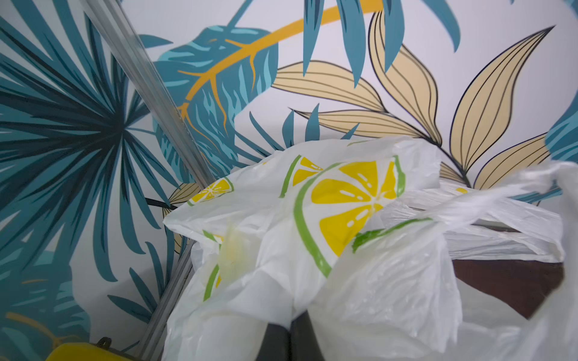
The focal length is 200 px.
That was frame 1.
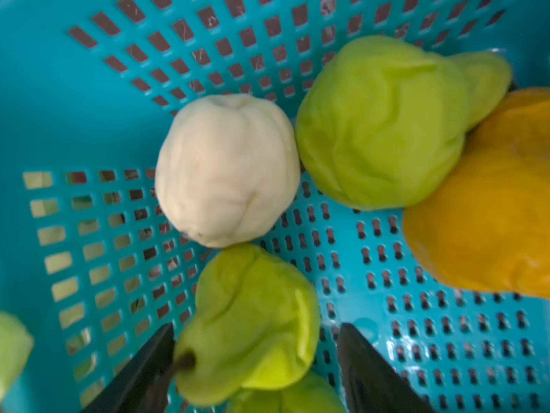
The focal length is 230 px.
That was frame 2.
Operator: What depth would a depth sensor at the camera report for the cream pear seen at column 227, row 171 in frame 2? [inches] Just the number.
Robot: 3.5
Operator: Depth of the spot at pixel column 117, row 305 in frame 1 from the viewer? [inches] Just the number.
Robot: 14.2
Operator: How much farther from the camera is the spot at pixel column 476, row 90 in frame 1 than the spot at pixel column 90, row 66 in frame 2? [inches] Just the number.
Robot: 8.5
